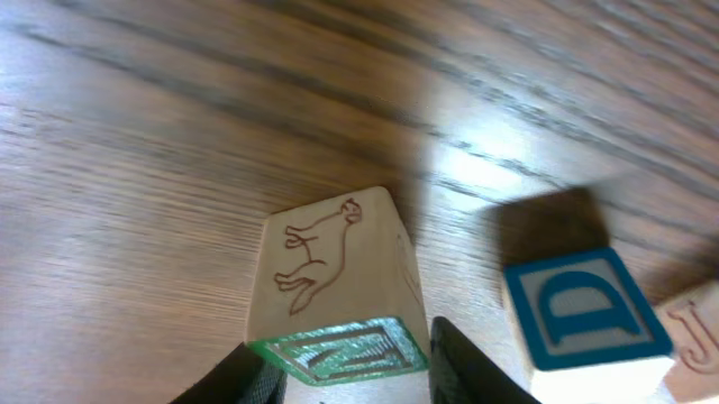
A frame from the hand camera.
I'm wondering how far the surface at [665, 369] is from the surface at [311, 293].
3.3 inches

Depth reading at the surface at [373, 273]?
2.7 inches

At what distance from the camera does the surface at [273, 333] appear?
2.7 inches

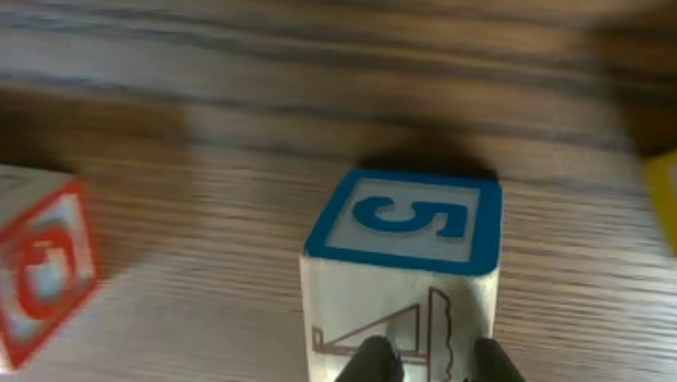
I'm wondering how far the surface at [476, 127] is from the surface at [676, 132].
1.4 inches

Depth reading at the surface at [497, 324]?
5.1 inches

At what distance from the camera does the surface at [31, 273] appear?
5.1 inches

